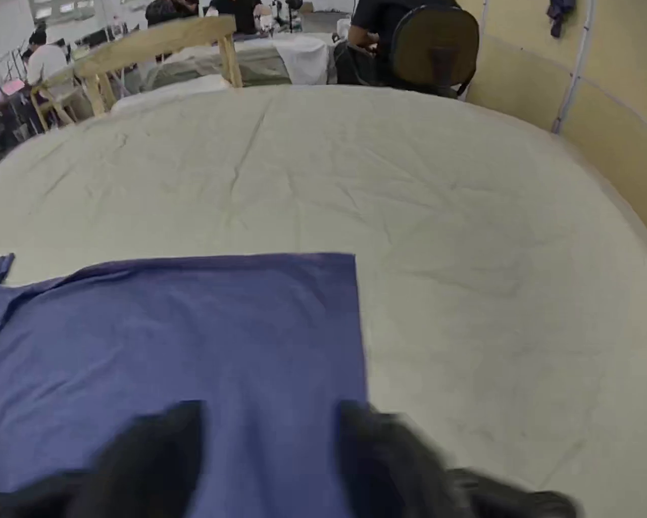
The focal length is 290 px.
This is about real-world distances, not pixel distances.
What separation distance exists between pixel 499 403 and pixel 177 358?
26.0 centimetres

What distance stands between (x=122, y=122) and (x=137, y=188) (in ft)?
1.377

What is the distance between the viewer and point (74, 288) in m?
0.225

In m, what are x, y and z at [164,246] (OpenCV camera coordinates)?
(-0.167, -0.015, 0.271)

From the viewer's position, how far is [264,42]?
1459 mm

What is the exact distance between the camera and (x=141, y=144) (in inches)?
17.82

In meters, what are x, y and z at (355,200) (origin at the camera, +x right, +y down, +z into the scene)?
(0.039, -0.069, 0.335)

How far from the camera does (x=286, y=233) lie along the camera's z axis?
291 mm

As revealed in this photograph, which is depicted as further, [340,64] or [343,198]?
[340,64]

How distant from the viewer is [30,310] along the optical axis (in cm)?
19.8

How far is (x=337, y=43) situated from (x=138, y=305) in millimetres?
1858

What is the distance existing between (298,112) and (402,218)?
35.3 cm

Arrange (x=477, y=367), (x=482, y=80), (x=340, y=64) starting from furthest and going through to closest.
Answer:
(x=482, y=80), (x=340, y=64), (x=477, y=367)

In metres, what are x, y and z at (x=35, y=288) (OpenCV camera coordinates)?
(-0.334, 0.028, 0.216)

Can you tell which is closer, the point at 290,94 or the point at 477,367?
the point at 477,367

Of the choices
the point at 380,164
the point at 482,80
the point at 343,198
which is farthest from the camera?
the point at 482,80

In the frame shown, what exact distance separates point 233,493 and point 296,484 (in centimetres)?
4.2

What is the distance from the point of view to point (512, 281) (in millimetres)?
268

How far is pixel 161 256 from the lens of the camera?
0.857 ft

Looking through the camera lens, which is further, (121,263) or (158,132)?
(158,132)

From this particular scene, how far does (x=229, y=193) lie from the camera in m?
0.336

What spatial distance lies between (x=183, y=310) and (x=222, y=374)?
0.070 m

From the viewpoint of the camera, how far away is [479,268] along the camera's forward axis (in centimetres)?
27.6
